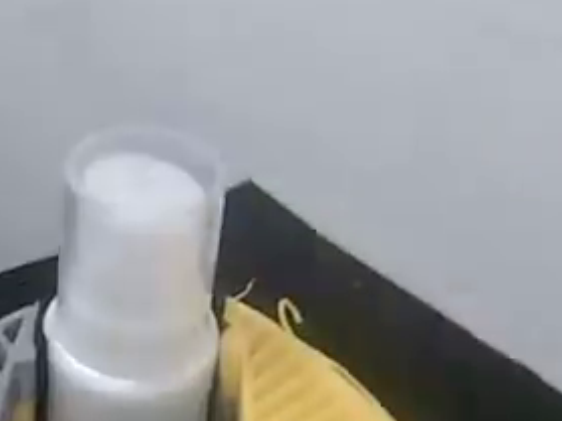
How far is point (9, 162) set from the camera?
1.042 meters

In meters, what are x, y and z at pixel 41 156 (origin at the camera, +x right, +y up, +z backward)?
(-0.267, 0.060, -0.997)

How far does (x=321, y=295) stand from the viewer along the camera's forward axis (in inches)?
28.44

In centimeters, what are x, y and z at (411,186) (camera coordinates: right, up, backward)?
(9.9, 1.9, -71.5)

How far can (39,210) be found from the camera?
3.391ft

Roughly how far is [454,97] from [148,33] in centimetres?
30.6

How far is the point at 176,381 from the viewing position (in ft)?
0.396

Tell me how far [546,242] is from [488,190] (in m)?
0.052

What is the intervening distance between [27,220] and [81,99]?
0.206 metres

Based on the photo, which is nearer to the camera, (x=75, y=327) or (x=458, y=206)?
(x=75, y=327)

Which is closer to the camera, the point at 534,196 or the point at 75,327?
the point at 75,327

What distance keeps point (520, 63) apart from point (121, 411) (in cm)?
55.3

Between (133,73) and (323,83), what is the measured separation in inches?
8.60

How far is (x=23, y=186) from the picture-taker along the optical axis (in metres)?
1.039

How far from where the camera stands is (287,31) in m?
0.736

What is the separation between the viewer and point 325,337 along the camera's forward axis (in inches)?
26.79

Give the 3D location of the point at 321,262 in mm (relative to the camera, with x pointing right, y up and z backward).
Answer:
(32, -42, -761)

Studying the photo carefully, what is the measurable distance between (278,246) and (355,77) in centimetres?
15.3

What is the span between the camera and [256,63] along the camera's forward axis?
766mm

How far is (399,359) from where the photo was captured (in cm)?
68.3
